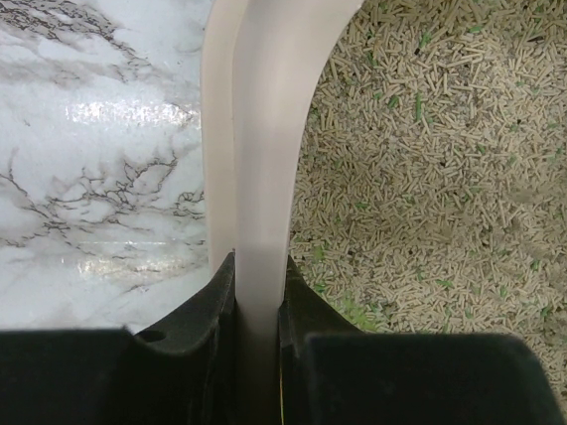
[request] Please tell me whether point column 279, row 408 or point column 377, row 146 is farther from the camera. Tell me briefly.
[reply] Point column 377, row 146 is the more distant one.
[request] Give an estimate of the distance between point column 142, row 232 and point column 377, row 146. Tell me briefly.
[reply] About 14.8 cm apart.
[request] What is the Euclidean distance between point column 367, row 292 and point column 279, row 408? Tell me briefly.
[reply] Straight line: 15.1 cm.
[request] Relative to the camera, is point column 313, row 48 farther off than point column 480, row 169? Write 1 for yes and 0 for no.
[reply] 0
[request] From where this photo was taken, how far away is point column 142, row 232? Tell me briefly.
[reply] It's about 23.4 cm away.
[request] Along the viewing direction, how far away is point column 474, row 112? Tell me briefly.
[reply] It's roughly 22.3 cm from the lens.
